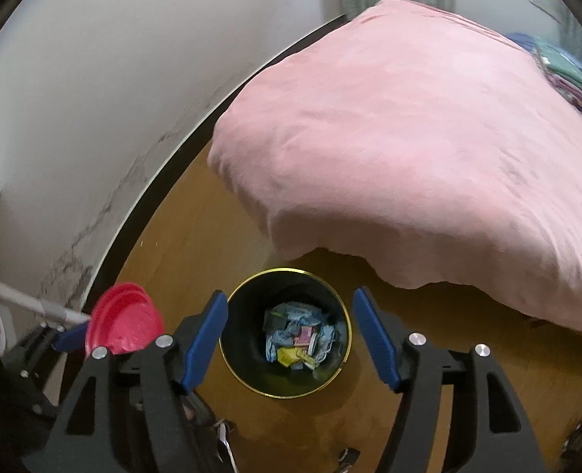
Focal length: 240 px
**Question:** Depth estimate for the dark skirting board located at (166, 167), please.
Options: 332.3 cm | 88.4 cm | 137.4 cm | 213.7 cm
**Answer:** 88.4 cm

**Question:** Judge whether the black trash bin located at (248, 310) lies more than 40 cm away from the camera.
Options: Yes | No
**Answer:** Yes

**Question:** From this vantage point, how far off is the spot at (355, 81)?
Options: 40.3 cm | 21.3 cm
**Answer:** 40.3 cm

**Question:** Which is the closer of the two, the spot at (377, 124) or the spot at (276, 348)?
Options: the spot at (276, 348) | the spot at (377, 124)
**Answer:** the spot at (377, 124)

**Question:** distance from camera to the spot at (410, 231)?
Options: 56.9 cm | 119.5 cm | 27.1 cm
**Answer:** 27.1 cm

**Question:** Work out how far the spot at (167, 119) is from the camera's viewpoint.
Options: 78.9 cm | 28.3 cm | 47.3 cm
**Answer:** 78.9 cm

